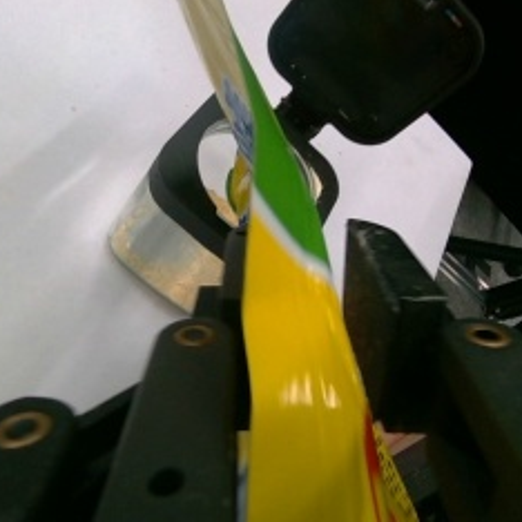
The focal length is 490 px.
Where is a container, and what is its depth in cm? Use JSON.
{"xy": [168, 244], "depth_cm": 22.1}
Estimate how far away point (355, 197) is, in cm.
35.5
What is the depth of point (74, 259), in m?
0.24
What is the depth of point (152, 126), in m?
0.29
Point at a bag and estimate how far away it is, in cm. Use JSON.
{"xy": [291, 355], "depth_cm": 7.6}
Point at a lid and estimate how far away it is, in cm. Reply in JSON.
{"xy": [373, 54], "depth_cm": 19.9}
